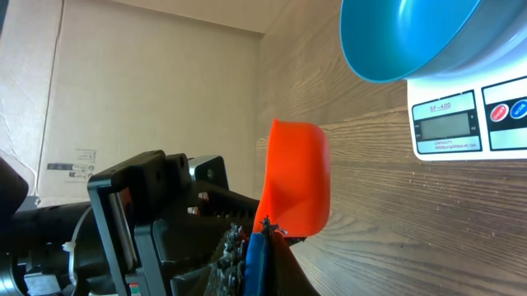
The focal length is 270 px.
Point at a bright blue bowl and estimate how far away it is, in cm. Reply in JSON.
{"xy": [410, 38], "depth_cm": 28.6}
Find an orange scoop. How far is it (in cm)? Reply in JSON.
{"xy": [295, 196], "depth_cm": 12.2}
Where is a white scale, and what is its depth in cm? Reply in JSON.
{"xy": [467, 102], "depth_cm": 24.3}
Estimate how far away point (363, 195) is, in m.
0.405
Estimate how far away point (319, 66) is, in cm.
55.2
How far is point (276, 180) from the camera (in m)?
0.123
